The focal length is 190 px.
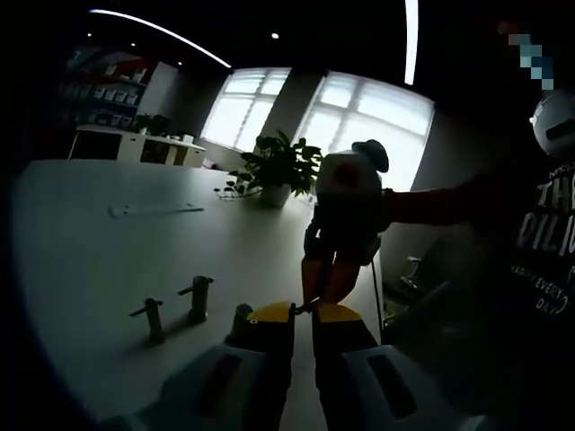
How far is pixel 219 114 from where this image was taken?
3.570 meters

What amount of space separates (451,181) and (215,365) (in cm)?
288.5

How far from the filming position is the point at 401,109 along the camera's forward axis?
7.142 feet

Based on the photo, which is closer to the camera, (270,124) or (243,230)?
(243,230)

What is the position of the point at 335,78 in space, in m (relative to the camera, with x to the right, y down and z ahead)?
(0.597, -2.342, 2.509)

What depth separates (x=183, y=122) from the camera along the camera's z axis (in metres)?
3.947

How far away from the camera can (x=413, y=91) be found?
200.1 cm

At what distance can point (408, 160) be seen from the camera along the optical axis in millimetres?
2227

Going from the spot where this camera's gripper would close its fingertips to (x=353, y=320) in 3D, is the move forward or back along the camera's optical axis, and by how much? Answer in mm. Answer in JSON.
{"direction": "back", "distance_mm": 30}

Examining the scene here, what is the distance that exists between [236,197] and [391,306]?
210.1 centimetres

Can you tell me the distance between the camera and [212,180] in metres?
0.943

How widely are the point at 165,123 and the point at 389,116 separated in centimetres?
397.2

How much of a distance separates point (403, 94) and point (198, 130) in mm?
4407

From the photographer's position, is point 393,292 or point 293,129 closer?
point 393,292

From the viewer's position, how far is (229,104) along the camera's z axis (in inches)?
135.81

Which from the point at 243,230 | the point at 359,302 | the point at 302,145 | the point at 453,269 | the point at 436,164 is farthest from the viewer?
the point at 436,164

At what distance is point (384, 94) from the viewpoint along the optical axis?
7.376ft

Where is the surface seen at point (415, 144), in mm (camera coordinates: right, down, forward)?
(1619, -1046, 2161)

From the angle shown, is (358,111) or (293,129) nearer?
(358,111)

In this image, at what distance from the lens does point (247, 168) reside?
80.4 centimetres

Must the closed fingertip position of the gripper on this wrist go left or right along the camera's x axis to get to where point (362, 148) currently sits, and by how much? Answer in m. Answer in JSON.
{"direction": "right", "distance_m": 0.072}

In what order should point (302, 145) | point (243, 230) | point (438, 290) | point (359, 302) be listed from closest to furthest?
1. point (438, 290)
2. point (359, 302)
3. point (243, 230)
4. point (302, 145)

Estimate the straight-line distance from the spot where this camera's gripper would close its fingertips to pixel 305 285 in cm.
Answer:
3.8

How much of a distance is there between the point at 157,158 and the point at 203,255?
160.67 inches

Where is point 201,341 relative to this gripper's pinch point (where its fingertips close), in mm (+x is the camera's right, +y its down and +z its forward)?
(-121, 89, 56)

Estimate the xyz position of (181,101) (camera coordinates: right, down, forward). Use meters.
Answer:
(-3.203, -3.181, 3.657)

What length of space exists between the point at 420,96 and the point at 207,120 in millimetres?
4341
